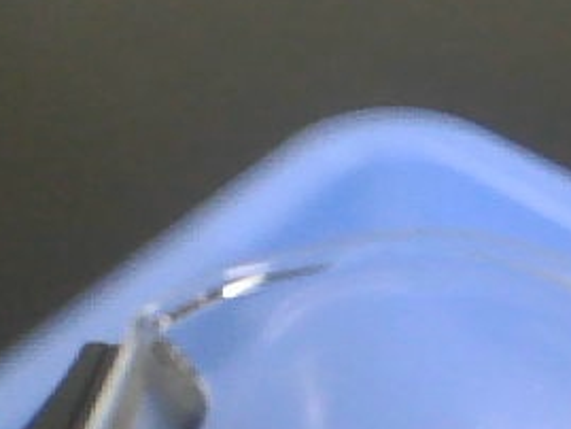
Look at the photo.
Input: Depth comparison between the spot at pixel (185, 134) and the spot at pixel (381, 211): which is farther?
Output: the spot at pixel (185, 134)
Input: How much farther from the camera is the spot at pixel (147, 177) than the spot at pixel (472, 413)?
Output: about 20.6 cm
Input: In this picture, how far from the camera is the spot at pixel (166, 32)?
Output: about 37.3 cm
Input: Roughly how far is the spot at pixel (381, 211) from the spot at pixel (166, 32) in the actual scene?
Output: about 13.0 cm
